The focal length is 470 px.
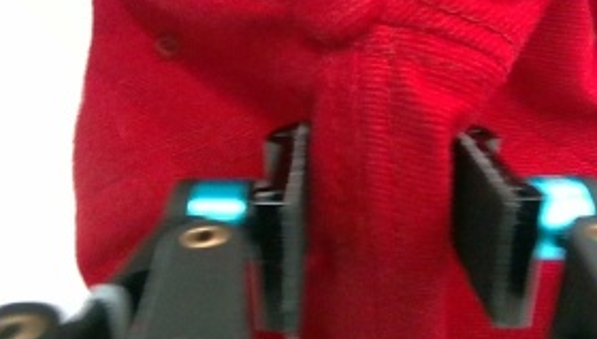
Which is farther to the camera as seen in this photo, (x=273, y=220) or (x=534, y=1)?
(x=534, y=1)

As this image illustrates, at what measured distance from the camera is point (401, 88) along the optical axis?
8.2 centimetres

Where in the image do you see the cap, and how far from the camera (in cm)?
(389, 15), 9.3 cm

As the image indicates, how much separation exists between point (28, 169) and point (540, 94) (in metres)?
0.163

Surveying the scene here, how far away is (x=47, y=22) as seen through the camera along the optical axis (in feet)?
0.733

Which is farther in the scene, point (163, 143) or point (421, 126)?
point (163, 143)

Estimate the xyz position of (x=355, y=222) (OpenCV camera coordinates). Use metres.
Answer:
(0.011, 0.010, 0.087)

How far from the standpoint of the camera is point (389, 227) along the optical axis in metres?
0.085

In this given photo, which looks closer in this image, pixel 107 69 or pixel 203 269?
pixel 203 269

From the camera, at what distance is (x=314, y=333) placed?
98mm

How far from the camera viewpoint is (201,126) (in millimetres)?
103

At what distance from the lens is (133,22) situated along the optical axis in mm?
107

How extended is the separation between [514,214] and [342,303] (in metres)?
0.039

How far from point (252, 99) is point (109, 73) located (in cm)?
3.8

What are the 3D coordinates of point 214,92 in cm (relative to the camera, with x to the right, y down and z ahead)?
(-1.9, -1.7, 10.3)

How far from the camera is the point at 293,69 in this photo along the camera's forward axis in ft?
0.300

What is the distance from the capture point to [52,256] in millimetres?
148
